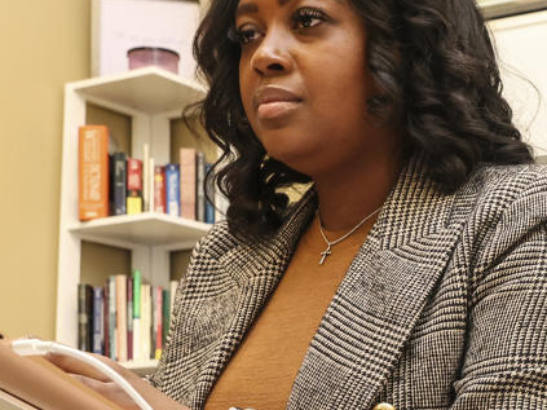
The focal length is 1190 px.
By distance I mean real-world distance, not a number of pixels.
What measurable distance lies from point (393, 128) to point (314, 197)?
155mm

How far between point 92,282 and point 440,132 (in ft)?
8.32

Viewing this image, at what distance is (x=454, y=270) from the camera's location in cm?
117

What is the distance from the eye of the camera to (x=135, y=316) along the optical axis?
359 centimetres

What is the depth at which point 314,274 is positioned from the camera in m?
1.37

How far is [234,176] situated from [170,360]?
0.90ft

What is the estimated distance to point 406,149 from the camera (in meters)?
1.39

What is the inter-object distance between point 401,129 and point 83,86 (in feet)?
7.94

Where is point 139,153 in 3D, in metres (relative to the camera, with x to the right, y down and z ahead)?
(-0.43, -0.17, 3.87)

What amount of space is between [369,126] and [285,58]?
0.12 m

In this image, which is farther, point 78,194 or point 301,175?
point 78,194

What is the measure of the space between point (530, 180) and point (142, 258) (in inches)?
106

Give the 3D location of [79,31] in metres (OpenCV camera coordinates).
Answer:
(-0.62, -0.56, 3.91)

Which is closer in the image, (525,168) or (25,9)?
(525,168)

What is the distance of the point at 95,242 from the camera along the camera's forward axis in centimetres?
374

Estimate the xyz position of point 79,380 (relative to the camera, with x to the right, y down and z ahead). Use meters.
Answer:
(-0.12, 0.11, 0.74)

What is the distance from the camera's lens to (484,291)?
1.15 metres

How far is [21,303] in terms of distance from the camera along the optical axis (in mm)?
3538

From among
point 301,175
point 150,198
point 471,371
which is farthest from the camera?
point 150,198

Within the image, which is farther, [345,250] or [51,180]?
[51,180]

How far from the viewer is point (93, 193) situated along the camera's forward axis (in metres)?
3.63

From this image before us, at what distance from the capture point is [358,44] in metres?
1.38

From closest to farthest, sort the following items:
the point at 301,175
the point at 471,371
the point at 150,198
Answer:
1. the point at 471,371
2. the point at 301,175
3. the point at 150,198
